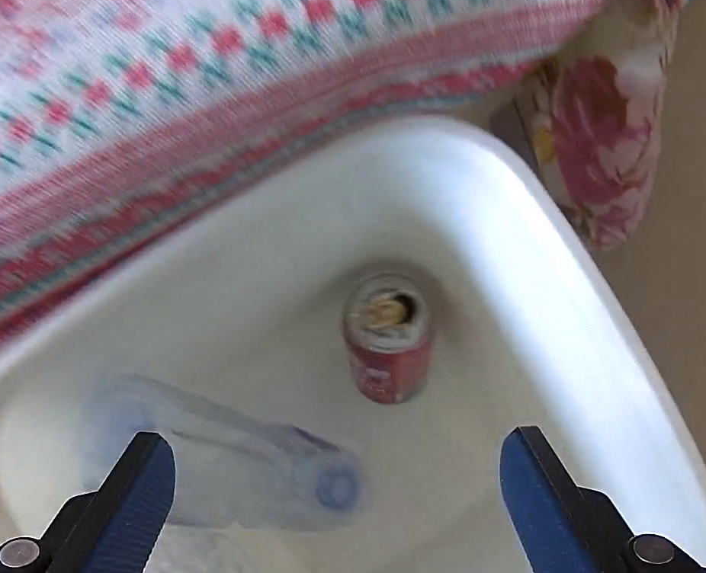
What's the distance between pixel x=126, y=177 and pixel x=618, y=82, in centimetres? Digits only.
18.6

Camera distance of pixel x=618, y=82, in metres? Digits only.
0.182

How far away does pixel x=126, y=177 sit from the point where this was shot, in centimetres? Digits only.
11.3

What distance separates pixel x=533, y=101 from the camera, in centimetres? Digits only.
24.6

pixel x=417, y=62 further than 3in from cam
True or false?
true

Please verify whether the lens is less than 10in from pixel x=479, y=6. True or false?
true

